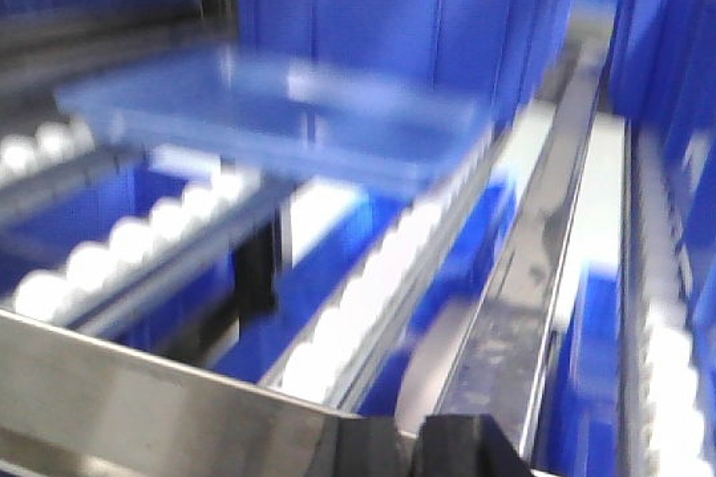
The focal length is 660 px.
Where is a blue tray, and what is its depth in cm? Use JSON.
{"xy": [403, 132], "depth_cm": 60.6}
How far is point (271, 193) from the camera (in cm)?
51.7
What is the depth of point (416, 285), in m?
0.414
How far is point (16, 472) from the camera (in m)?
0.310
